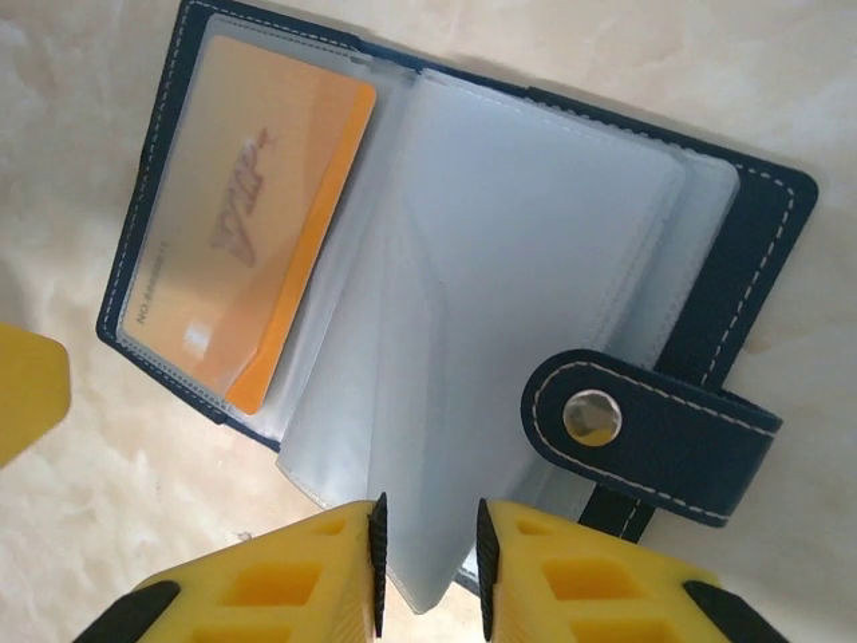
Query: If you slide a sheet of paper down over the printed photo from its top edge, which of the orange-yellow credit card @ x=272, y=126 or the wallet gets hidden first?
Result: the orange-yellow credit card
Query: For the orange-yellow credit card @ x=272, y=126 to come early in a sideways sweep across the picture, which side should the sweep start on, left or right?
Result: left
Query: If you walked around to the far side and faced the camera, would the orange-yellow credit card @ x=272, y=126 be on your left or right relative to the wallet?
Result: right
